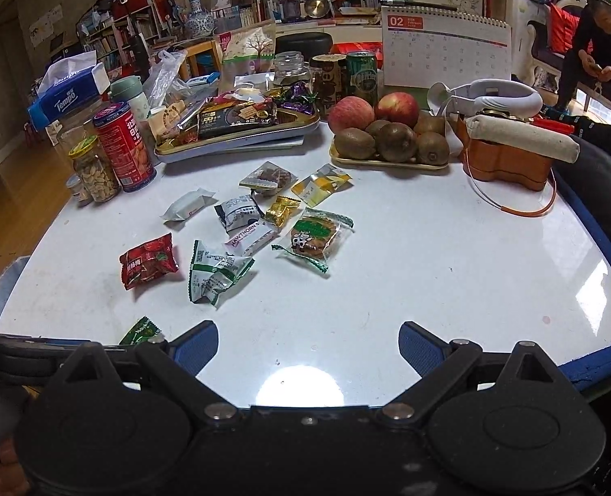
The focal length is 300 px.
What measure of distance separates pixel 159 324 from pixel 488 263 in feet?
1.222

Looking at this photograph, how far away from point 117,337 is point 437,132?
541 mm

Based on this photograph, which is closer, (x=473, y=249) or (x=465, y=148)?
(x=473, y=249)

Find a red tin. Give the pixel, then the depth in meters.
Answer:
(124, 147), 0.433 meters

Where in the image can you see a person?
(592, 45)

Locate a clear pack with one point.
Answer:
(314, 238)

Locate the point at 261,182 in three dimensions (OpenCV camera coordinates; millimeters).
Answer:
(-58, -88, 394)

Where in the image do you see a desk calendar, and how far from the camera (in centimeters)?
[446, 49], 42.3 centimeters

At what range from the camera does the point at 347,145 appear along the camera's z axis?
429 millimetres

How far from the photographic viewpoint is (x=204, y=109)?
51.8 centimetres

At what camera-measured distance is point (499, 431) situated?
0.137 feet

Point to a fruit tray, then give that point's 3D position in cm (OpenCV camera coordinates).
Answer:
(385,164), at (11.8, -12.4, 42.8)

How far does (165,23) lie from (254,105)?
268.8 centimetres

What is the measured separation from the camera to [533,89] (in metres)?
0.331

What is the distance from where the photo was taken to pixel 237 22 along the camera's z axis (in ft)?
6.795

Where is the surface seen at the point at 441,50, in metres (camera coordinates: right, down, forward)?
(0.246, -0.364, 0.428)

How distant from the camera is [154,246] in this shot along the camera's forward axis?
32.6 cm

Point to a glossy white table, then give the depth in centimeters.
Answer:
(406,268), 31.0 centimeters

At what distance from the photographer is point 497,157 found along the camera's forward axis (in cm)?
37.1

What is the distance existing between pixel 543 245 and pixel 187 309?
0.441 meters

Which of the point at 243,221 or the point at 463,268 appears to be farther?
the point at 243,221

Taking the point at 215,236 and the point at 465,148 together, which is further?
the point at 465,148

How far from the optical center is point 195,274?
304 mm
